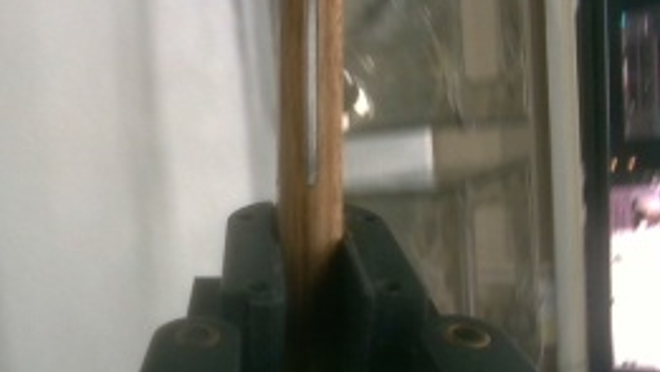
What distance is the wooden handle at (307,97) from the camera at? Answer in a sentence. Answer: Its depth is about 9.1 cm.
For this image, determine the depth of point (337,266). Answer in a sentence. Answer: It's about 8.8 cm away.
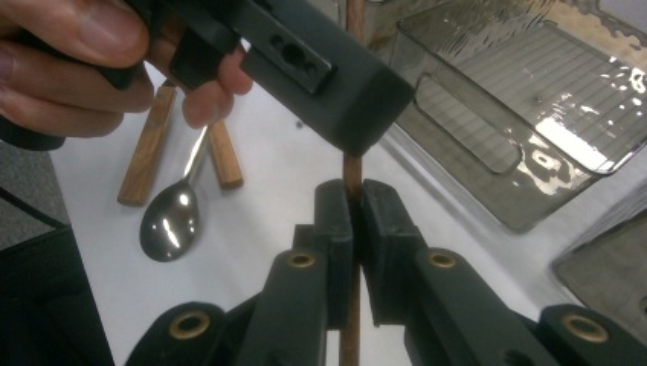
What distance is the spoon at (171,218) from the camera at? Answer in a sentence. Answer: Its depth is about 21.3 cm.
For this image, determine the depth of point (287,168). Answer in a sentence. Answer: It's about 24.7 cm away.
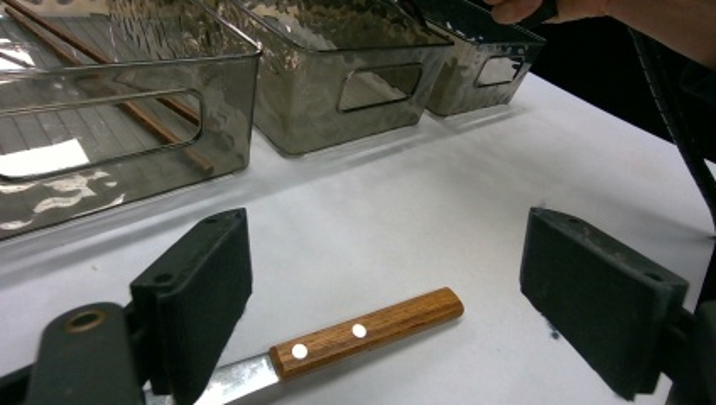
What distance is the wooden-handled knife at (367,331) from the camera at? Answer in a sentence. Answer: Its depth is about 15.7 cm.
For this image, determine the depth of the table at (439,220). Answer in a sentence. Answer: It's about 24.6 cm away.
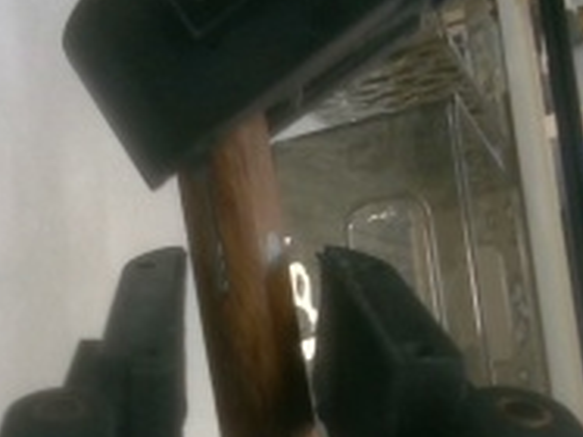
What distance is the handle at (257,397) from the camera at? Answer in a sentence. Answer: Its depth is about 7.7 cm.
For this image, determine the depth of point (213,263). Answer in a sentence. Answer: It's about 7.8 cm away.
